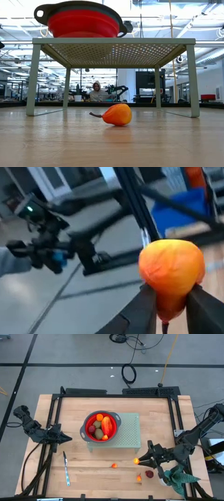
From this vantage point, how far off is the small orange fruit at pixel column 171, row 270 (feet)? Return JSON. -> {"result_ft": 0.3}
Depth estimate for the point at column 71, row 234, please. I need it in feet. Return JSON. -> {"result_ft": 2.4}
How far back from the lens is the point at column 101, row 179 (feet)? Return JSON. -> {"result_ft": 19.1}
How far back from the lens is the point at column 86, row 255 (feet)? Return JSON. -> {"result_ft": 2.6}
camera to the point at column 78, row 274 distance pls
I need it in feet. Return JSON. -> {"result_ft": 9.7}
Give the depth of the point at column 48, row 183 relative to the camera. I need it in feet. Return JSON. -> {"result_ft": 19.4}
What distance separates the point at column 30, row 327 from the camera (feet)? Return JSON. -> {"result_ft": 7.9}
